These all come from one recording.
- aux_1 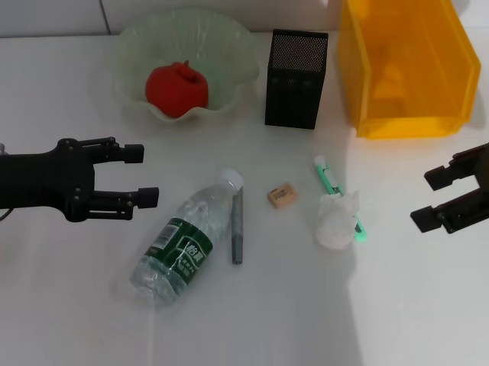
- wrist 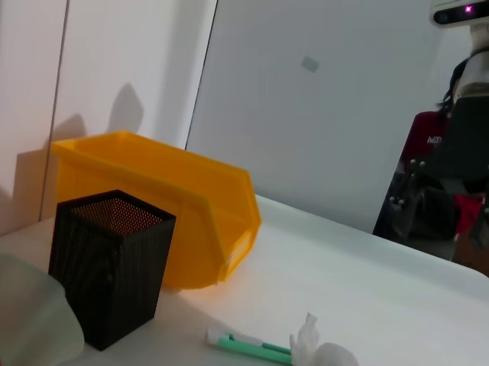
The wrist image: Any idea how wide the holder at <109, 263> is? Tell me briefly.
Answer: 99 mm or so.
